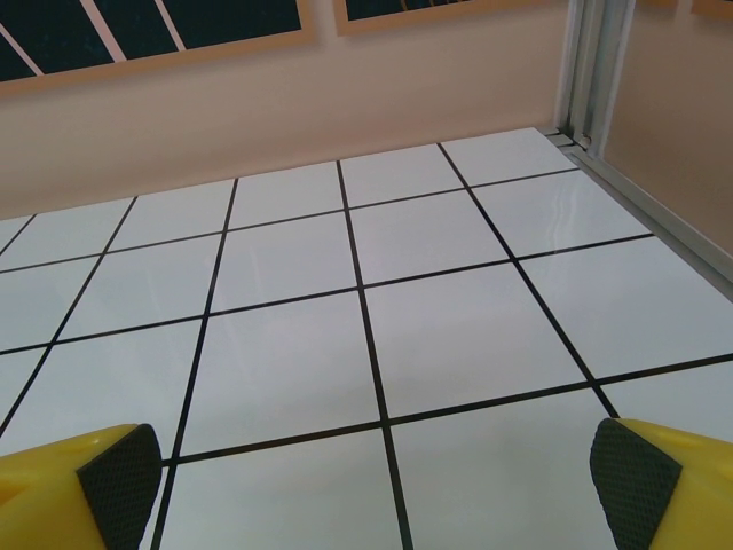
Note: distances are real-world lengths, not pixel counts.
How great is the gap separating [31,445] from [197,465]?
0.09 metres

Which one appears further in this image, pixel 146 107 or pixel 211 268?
pixel 146 107

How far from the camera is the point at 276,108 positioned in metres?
0.44

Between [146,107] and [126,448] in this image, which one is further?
[146,107]

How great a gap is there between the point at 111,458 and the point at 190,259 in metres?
0.28

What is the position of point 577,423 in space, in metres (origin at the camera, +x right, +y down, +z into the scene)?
(0.094, 0.064, 0.199)

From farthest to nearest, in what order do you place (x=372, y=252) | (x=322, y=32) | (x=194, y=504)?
1. (x=322, y=32)
2. (x=372, y=252)
3. (x=194, y=504)

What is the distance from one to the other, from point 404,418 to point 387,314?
72 mm

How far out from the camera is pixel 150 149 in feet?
1.45

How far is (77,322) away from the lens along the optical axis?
30.0 cm

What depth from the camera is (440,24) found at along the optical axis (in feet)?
1.35

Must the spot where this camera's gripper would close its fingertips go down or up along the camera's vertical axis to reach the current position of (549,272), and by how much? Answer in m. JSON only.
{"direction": "up", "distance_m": 0.039}

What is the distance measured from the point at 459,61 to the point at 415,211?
183mm

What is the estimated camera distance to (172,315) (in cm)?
29.3

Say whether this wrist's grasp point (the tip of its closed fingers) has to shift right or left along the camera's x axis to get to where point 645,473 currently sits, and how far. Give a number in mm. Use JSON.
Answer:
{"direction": "right", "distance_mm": 46}

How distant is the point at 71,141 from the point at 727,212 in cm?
55.3

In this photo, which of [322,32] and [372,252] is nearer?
[372,252]

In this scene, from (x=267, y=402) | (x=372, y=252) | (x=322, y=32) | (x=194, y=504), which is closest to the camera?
(x=194, y=504)

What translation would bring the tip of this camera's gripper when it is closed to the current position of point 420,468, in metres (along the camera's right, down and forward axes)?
(0.021, 0.046, 0.100)

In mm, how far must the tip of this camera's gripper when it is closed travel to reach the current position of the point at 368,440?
120

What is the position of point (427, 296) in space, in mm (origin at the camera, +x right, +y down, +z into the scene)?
(38, 10, 277)

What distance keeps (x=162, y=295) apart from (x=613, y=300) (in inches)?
11.29

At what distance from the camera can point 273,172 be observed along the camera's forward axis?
1.456 feet

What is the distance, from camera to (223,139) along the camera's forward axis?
1.462 ft

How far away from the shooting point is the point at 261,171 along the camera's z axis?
46.5 centimetres

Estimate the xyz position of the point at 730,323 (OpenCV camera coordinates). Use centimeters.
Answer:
(18.8, 2.3, 23.1)

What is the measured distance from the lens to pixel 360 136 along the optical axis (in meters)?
0.46
